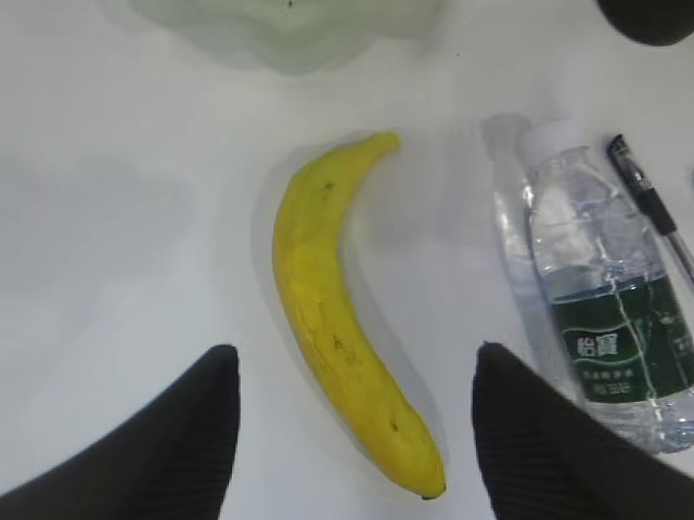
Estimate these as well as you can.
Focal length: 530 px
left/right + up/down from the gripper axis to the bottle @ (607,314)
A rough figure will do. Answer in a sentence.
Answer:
To line the gripper up with the bottle @ (607,314) in its own frame, it should move 126 mm right and 56 mm down.
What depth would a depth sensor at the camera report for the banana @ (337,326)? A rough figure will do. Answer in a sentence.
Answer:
Relative to the camera, the banana @ (337,326) sits at a depth of 259 mm.
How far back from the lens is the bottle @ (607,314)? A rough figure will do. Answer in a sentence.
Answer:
The picture puts the bottle @ (607,314) at a depth of 266 mm.
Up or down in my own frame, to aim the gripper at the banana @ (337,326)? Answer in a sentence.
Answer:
To aim directly at the banana @ (337,326), the end effector must shift, in its own frame, down.
